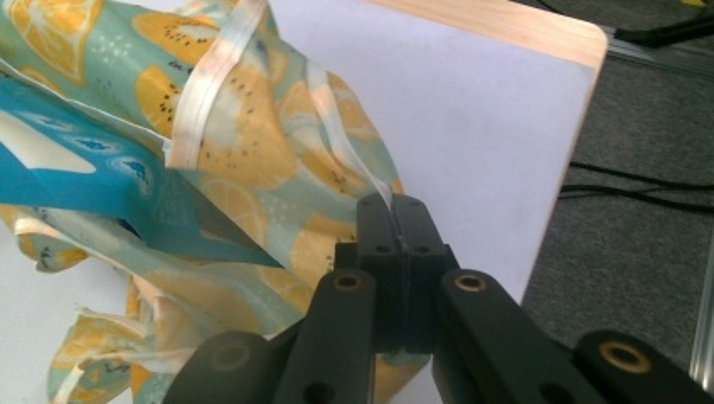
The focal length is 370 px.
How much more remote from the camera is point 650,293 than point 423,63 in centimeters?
Roughly 52.0 centimetres.

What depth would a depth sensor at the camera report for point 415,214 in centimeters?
It's 10.2 centimetres away.

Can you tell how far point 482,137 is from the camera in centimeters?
32.3 centimetres, roughly.

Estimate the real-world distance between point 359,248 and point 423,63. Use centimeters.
~31.1 centimetres

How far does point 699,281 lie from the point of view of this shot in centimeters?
It's about 86.5 centimetres away.

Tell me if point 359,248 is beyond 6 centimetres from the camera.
Yes

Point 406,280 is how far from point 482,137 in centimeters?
Around 27.1 centimetres, point to point.

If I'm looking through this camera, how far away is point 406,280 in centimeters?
Point 406,280 sits about 8.2 centimetres away.

